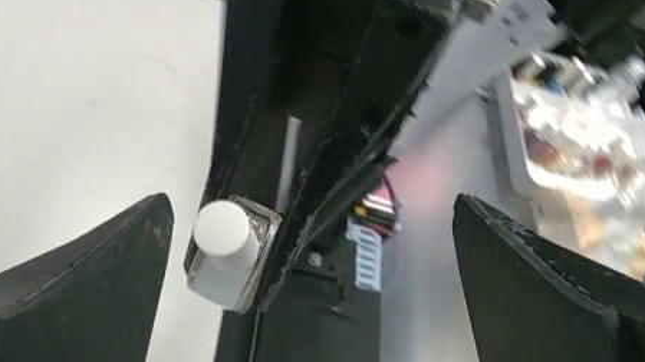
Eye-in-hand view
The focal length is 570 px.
how much do we shift the wrist sideways to center the fingers on the white cap at column 223, row 233
A) right 1.0 inches
B) left 1.0 inches
B
